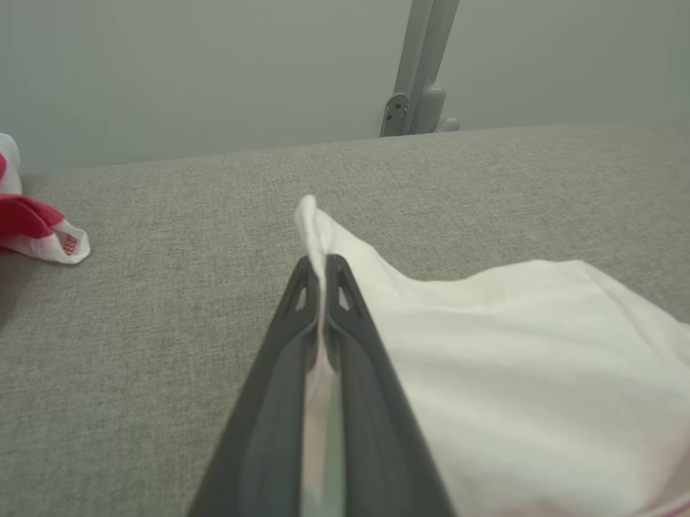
### How far does pixel (24, 108) lie from the point of view of this shot?
Roughly 13 inches

### Find the distance between pixel (438, 283) and the camera.
Roughly 6 inches

### From the camera's point of view, is pixel (62, 330) more than 10 inches away? Write 1 for yes and 0 for no.
0

### Let me check the distance from pixel (45, 113) to pixel (57, 480).
Roughly 16 inches

### What's the camera's distance to pixel (527, 242)?
Roughly 7 inches

### Guess how far pixel (197, 261) is from the lens.
Roughly 6 inches

### From the camera, how far is pixel (45, 113)?
Roughly 14 inches

### Depth to pixel (57, 480), please.
Roughly 4 inches

